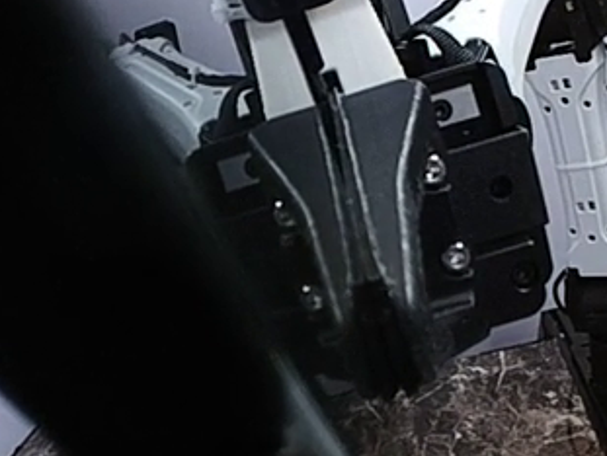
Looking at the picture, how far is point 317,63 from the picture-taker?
227 millimetres

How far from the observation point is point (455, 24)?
35.9cm

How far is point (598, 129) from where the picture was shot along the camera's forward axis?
504 millimetres

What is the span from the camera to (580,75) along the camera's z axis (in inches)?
19.18

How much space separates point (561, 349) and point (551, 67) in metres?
0.365

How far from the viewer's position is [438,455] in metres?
0.606

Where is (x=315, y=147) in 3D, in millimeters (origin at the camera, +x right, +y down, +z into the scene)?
(3, -20, 167)

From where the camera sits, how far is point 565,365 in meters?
0.692

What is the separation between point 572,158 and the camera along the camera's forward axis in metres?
0.521

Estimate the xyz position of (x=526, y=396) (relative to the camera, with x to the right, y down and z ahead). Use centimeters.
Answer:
(23.2, 17.2, 65.5)

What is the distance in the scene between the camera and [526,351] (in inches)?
29.39

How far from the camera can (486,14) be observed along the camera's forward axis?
1.148 feet

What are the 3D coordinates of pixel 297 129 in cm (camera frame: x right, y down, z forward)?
(-0.1, -2.5, 17.0)
